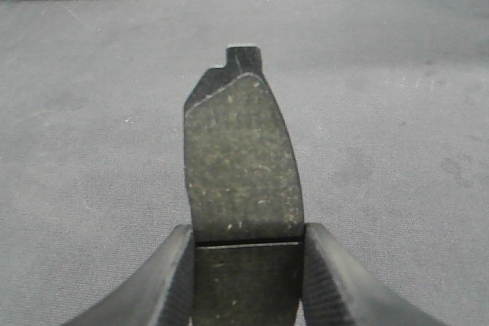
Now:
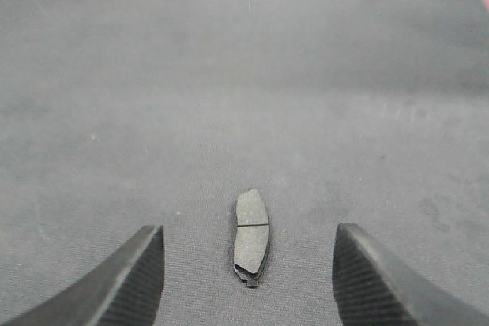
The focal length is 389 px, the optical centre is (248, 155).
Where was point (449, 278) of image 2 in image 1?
[474, 227]
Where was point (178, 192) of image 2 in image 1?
hidden
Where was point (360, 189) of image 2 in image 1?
[382, 153]
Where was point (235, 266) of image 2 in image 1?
hidden
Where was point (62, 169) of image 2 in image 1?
[100, 150]
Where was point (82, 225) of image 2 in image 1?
[121, 196]
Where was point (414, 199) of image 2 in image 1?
[436, 159]
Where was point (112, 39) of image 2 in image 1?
[140, 36]
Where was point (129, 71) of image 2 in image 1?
[156, 63]
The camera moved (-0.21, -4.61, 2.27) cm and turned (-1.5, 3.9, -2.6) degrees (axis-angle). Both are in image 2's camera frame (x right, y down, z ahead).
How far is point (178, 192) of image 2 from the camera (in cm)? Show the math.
Match in image 1: hidden, so can't triangulate
Depth by eye ≈ 44.3 cm
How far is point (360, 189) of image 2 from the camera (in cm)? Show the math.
Match in image 1: (382, 153)
Lens distortion: small
Corrected for the turn = (382, 153) rotated by (1.5, -3.9, 2.6) degrees = (353, 148)
Disparity in y = 148 - 189 = -41 px
Pixels from centre = 148 - 155 = -7 px
Depth = (focal length · move down - pixels from centre · move ahead) / disparity = (389 · (-4.61) - (-7) · 2.27) / (-41) = (-1793.29 - (-15.89)) / (-41) = -1777.4 / (-41) = 43.4 cm
